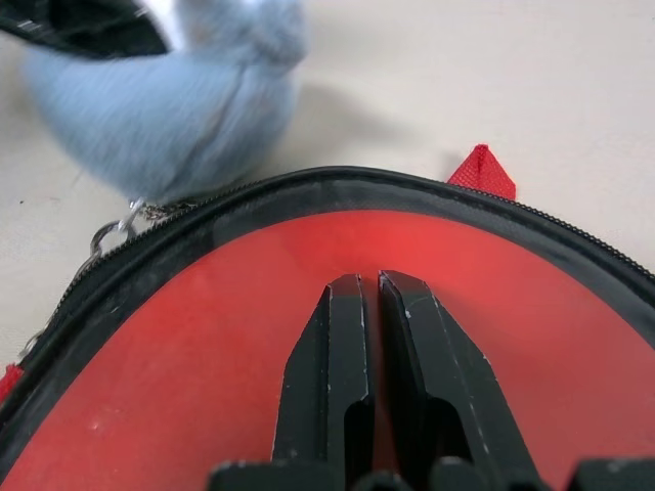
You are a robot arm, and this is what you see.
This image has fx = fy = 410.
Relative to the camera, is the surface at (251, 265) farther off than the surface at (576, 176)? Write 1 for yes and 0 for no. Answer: 0
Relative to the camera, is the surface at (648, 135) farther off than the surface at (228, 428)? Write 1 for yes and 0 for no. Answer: 1
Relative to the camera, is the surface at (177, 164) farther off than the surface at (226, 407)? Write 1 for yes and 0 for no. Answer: 1
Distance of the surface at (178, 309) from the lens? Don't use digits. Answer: one hundred three millimetres
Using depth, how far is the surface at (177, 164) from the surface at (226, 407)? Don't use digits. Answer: sixty-seven millimetres
